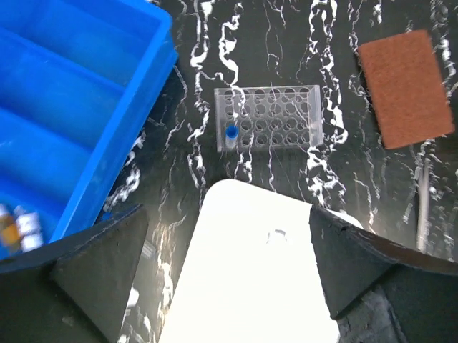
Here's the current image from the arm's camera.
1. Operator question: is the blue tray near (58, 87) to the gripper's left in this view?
yes
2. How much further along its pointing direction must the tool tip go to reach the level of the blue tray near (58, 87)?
23.8 cm
